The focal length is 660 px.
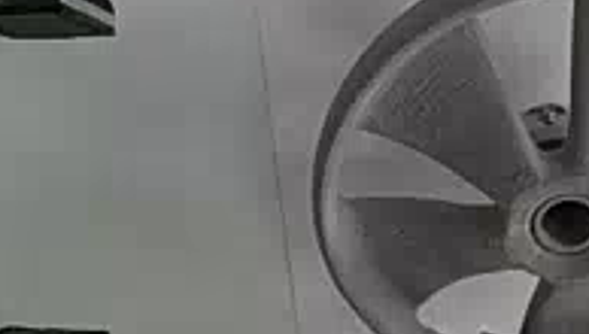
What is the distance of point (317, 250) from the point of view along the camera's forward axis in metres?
0.53

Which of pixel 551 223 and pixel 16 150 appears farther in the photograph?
pixel 16 150

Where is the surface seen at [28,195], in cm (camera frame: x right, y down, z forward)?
(-21.0, 2.4, 56.0)

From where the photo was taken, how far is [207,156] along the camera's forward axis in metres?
0.51

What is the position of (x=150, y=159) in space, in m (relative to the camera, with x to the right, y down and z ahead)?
(-0.107, -0.005, 0.518)

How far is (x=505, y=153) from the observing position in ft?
1.08

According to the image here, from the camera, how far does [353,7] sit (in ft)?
1.41

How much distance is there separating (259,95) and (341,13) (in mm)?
85

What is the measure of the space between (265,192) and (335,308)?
0.12 m

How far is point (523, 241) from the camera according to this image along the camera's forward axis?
34.8 cm

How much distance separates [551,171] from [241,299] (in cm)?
31.6

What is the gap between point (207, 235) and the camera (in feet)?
1.77

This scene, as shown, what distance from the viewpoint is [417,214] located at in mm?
396

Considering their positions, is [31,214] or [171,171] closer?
[171,171]

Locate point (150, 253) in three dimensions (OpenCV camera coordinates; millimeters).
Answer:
(-116, 72, 562)

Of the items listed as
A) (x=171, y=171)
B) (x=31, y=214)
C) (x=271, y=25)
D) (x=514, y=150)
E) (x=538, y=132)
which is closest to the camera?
(x=514, y=150)

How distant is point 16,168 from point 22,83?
76mm

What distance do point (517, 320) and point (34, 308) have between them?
424mm

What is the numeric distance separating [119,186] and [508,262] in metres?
0.31

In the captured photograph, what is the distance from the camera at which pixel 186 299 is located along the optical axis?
1.896ft

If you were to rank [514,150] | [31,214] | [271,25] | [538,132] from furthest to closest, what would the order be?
[31,214], [271,25], [538,132], [514,150]

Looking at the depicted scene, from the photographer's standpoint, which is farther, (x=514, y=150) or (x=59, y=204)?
(x=59, y=204)

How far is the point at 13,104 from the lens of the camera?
0.52 m
